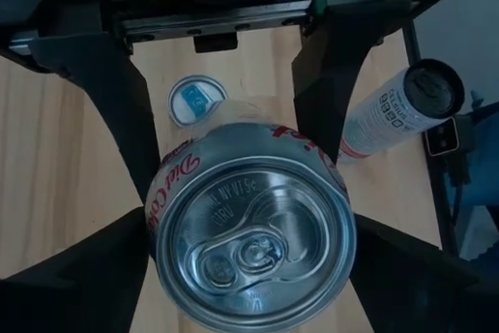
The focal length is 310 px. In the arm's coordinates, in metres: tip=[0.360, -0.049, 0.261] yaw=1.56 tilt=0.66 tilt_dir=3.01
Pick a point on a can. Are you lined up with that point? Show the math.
Can: at (419, 98)
Spot straight below the gripper: (253, 227)
Error right in the image ≈ 0.165 m
Error up in the image ≈ 0.125 m
Image right, in the arm's axes = (cos(yaw), sin(yaw)) = (cos(1.56), sin(1.56)) = (0.011, 1.000)
Image up, in the arm's axes = (-sin(yaw), cos(yaw)) = (-1.000, 0.011)
Move = error right * image right + error up * image up = 0.165 * (0.011, 1.000) + 0.125 * (-1.000, 0.011) = (-0.123, 0.166) m
Target = tip + move = (0.360, -0.049) + (-0.123, 0.166) = (0.237, 0.117) m
Distance to move = sqrt((-0.123)^2 + 0.166^2) = 0.207 m
Lined up (within 0.02 m)? 0.207 >= 0.02, so no
